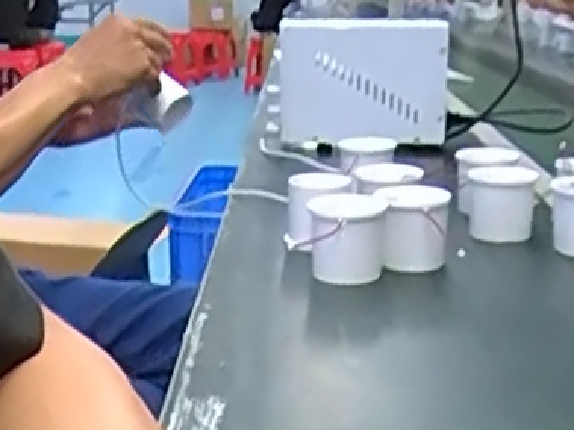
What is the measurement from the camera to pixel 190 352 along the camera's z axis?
54.3 centimetres

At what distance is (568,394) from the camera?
500 millimetres

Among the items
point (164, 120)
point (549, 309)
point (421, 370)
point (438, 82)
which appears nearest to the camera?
point (421, 370)

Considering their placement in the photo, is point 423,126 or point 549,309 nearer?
point 549,309

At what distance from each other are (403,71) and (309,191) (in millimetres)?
428

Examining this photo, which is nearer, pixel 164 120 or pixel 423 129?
pixel 164 120

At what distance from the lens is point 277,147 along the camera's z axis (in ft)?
3.766

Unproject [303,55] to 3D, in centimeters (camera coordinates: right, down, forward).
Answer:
(2.0, -19.1, 112.4)

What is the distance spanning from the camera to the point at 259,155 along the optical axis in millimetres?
1125

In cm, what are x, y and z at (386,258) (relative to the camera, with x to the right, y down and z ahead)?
(7.5, 3.2, 69.7)

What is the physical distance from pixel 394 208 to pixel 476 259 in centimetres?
9.1

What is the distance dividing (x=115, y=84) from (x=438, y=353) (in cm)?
48.0

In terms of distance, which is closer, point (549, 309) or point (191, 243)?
point (549, 309)

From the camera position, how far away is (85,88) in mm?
868

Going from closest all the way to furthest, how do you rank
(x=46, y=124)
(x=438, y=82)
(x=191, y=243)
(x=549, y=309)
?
(x=549, y=309), (x=46, y=124), (x=438, y=82), (x=191, y=243)

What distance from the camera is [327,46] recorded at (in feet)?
3.678

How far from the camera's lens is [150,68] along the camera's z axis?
0.887m

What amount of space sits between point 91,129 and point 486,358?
61.9cm

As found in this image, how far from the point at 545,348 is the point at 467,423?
0.106 m

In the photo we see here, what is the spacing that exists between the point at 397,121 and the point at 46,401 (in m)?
0.876

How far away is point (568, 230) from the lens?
74.2 centimetres

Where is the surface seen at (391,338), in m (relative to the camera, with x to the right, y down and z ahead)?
(0.063, 0.074, 0.560)

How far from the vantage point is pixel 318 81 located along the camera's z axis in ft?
3.701
